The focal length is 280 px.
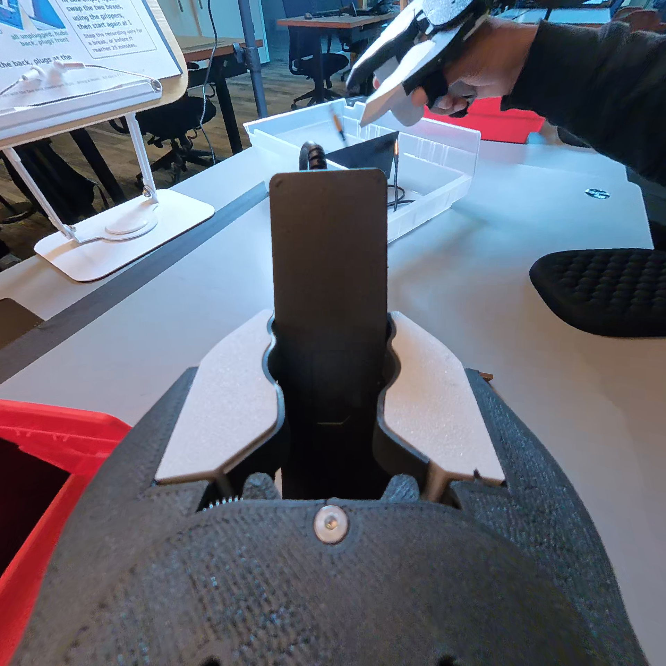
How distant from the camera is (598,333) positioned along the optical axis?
0.287m

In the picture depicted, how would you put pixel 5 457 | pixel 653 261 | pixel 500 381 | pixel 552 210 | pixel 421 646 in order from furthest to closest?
pixel 552 210 > pixel 653 261 > pixel 500 381 > pixel 5 457 > pixel 421 646

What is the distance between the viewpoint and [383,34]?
320 millimetres

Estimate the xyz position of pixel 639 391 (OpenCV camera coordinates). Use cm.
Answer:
(27.2, 5.2, 24.9)

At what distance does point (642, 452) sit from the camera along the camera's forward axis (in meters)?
0.217

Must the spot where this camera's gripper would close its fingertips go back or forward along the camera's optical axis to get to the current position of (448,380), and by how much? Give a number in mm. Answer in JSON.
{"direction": "back", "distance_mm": 58}

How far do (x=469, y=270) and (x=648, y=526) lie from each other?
27.4 centimetres

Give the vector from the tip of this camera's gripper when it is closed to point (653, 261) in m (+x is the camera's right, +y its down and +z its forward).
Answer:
(0.378, -0.075, 0.185)

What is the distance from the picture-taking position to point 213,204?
48.9cm

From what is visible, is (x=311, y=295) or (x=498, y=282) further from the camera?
(x=498, y=282)

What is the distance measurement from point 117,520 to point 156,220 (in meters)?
0.505

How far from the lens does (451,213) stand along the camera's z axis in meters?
0.448

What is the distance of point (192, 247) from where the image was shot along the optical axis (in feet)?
1.340

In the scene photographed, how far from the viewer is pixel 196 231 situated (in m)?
0.434

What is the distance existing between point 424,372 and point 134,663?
3.24 inches

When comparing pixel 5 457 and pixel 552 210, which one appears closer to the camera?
pixel 5 457

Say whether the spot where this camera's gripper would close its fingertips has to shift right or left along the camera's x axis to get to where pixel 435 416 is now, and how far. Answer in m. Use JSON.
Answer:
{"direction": "right", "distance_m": 0.028}

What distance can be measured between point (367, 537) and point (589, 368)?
12.64 inches

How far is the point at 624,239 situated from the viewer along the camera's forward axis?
38.9 cm

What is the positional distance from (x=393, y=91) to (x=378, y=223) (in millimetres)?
275

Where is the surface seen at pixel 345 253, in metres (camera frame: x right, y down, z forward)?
(0.005, -0.032, 0.111)

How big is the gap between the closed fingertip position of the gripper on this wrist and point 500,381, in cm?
20.0

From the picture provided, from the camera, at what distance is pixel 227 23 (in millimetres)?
4237

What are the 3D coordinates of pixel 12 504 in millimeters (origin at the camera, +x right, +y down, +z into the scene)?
(-204, 109, 178)

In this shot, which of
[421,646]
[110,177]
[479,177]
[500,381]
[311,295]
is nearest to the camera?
[421,646]

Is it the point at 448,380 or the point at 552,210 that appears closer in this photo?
the point at 448,380

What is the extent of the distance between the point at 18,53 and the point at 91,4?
0.102 meters
